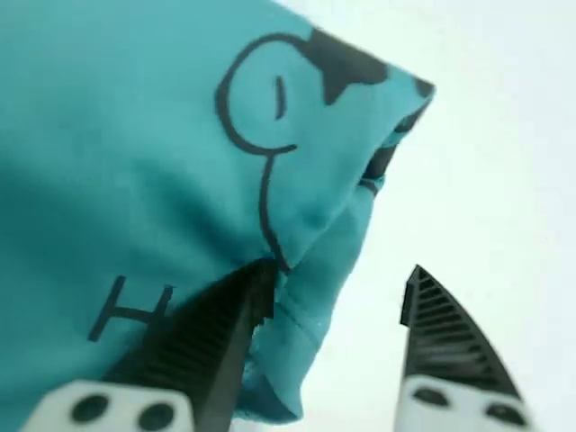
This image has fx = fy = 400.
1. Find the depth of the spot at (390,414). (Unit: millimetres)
The depth is 210 millimetres.
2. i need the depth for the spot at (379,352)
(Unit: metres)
Approximately 0.204 metres.
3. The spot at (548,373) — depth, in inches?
9.3 inches or so.
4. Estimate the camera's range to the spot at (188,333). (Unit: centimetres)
It's about 9.7 centimetres away.
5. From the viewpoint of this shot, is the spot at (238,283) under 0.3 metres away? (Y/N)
Y
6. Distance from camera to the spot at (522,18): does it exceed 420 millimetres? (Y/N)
N
